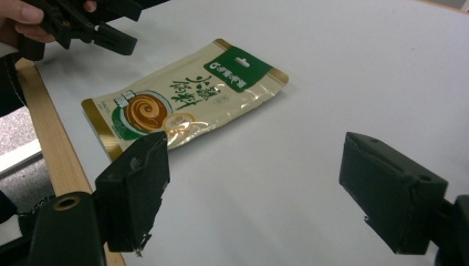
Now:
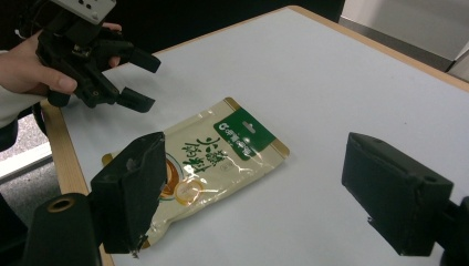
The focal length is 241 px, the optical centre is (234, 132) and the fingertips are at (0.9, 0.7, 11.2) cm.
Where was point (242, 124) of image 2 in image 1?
[235, 60]
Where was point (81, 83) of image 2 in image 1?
[48, 12]
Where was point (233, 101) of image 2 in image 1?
[224, 41]
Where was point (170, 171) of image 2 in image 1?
[158, 106]
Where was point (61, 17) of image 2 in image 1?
out of view
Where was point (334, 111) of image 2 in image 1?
[333, 44]
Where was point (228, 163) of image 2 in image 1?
[221, 97]
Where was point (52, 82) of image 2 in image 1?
[14, 12]
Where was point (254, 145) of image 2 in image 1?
[249, 77]
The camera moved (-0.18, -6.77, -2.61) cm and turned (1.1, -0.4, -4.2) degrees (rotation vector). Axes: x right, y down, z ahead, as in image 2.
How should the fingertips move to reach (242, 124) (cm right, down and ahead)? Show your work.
Match in image 1: (235, 60)
Lens distortion: small
Without the rotation = (235, 60) rotated by (-1.1, 0.4, 4.2) degrees = (242, 65)
Shift in y = 65 - 124 = -59 px
Pixels from centre = 65 - 132 = -67 px
Depth = (focal length * move down - pixels from centre * move ahead) / shift = (241 * (-6.77) - (-67) * (-2.61)) / (-59) = (-1631.57 - 174.87) / (-59) = -1806.44 / (-59) = 30.6 cm
Right of the camera = (x - centre x) * depth / focal length = (242 - 234) * 30.6 / 241 = 1.0 cm
Down from the camera = (y - centre y) * depth / focal length = (124 - 132) * 30.6 / 241 = -1.0 cm
From the fingertips = (right, down, depth) - fingertips = (1.0, -1.0, 30.6) - (0.9, 0.7, 11.2) = (0.1, -1.7, 19.4) cm
Between the fingers? no
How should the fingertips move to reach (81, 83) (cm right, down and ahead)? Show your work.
Match in image 1: (48, 12)
Lens distortion: small
Without the rotation = (48, 12) rotated by (-1.1, 0.4, 4.2) degrees = (61, 5)
Shift in y = 5 - 83 = -78 px
Pixels from centre = 5 - 132 = -127 px
Depth = (focal length * move down - pixels from centre * move ahead) / shift = (241 * (-6.77) - (-127) * (-2.61)) / (-78) = (-1631.57 - 331.47) / (-78) = -1963.04 / (-78) = 25.2 cm
Right of the camera ~ -16.2 cm
Down from the camera ~ -5.1 cm
From the fingertips = (right, down, depth) - fingertips = (-16.2, -5.1, 25.2) - (0.9, 0.7, 11.2) = (-17.1, -5.8, 14.0) cm
Between the fingers? no
